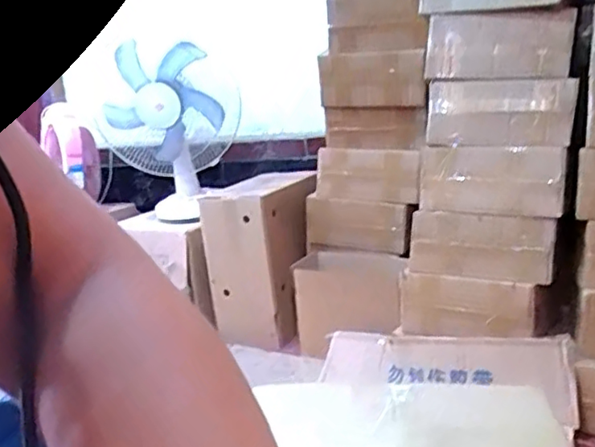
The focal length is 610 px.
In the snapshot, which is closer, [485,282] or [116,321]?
[116,321]

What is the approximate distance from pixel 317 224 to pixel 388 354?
1.402 ft

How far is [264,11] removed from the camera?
1861mm

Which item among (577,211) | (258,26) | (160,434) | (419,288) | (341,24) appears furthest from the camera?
(258,26)

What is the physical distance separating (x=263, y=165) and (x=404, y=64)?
21.76 inches

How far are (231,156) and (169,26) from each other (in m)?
0.529

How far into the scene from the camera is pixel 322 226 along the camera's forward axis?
1550mm

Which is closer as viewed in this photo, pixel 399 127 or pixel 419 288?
pixel 419 288

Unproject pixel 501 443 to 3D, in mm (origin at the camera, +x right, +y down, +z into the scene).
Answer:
(120, 129, 360)

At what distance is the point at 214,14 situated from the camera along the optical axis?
6.464ft

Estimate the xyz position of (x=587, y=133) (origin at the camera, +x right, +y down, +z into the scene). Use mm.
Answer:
(505, -156, 1067)

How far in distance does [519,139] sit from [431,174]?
0.173 meters

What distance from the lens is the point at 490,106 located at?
115.5cm

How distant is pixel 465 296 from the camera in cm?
119.1

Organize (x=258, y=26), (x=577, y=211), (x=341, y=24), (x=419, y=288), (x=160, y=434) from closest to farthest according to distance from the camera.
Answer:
(x=160, y=434) < (x=577, y=211) < (x=419, y=288) < (x=341, y=24) < (x=258, y=26)

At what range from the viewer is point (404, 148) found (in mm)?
1414

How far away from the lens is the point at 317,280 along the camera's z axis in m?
1.440

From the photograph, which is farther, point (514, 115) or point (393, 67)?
point (393, 67)

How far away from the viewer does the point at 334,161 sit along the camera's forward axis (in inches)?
59.58

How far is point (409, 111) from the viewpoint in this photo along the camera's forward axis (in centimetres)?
141.1

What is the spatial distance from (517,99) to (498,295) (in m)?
0.362

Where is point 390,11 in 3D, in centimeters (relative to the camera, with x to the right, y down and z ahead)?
(21.9, -49.9, 144.1)

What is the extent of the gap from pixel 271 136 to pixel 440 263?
0.820m
